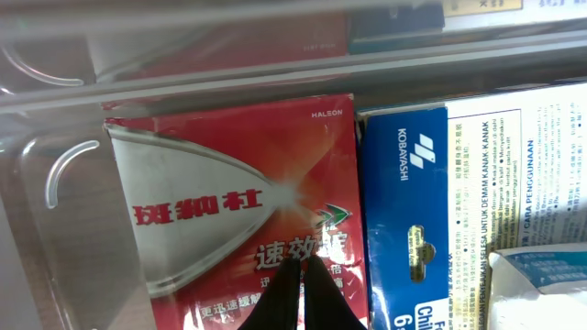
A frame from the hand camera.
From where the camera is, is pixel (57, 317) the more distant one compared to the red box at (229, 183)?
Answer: Yes
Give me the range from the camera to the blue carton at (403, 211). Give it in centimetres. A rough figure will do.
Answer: 9cm
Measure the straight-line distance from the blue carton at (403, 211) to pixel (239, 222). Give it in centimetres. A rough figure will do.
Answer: 5cm
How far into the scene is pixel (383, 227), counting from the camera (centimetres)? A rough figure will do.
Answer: 9cm
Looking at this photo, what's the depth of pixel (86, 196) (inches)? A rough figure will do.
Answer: 4in
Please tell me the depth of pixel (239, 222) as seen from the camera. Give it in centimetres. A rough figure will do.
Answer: 8cm
